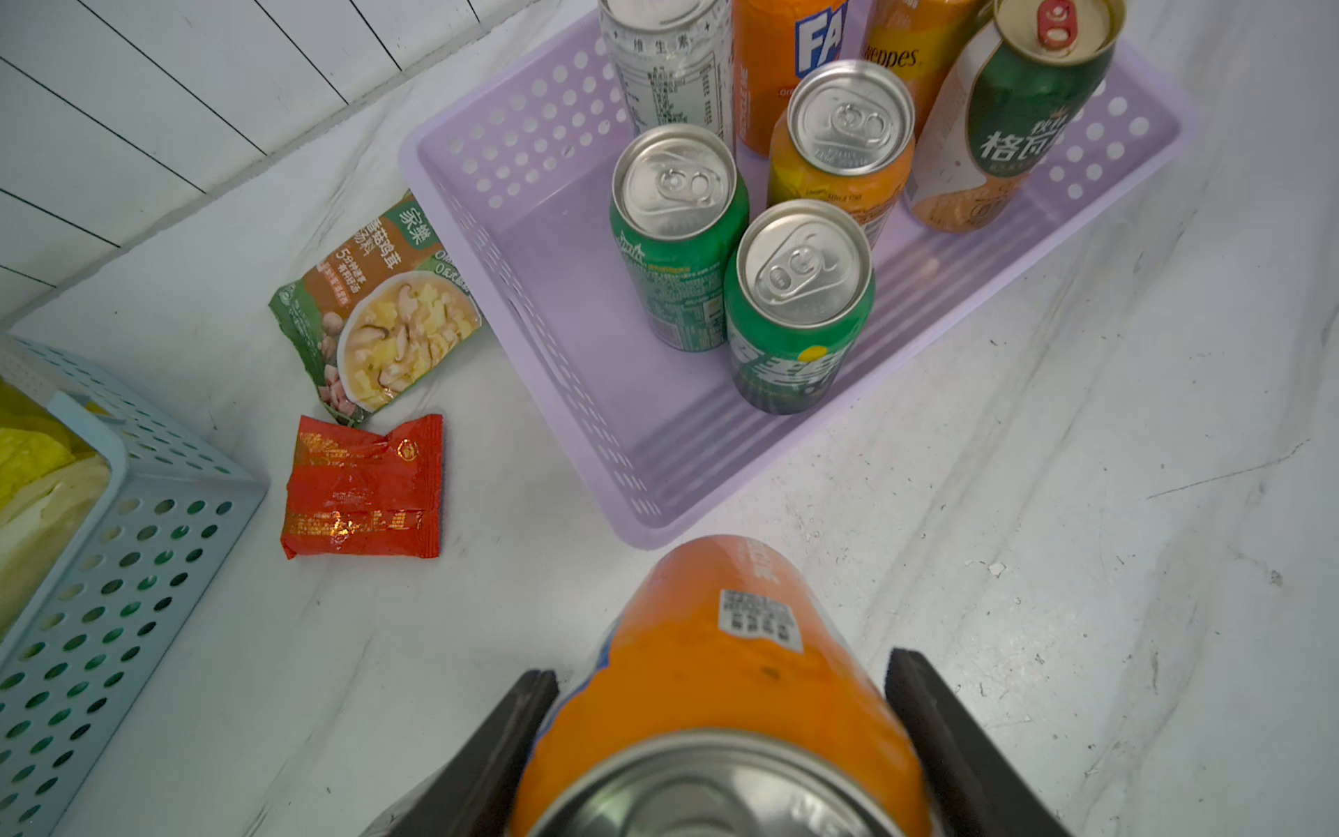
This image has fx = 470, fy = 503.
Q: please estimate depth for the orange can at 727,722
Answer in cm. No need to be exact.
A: about 6 cm
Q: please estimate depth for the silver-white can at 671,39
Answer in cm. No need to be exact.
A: about 19 cm
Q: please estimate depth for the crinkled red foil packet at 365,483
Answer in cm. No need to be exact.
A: about 28 cm
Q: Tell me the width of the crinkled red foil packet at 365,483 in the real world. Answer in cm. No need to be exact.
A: about 9 cm
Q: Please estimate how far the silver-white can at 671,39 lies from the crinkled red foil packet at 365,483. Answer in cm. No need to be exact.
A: about 28 cm
